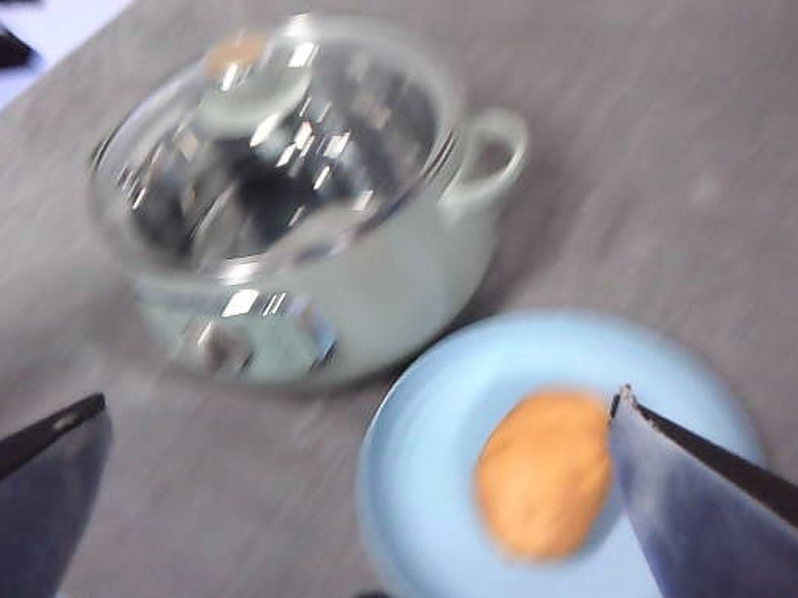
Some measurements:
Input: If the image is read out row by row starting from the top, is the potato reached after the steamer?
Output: Yes.
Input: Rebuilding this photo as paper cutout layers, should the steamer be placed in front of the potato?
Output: No.
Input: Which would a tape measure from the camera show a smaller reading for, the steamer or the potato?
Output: The potato.
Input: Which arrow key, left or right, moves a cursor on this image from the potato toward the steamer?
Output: Left.
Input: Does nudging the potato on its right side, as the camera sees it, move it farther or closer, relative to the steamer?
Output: Closer.
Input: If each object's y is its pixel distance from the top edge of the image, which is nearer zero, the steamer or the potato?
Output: The steamer.
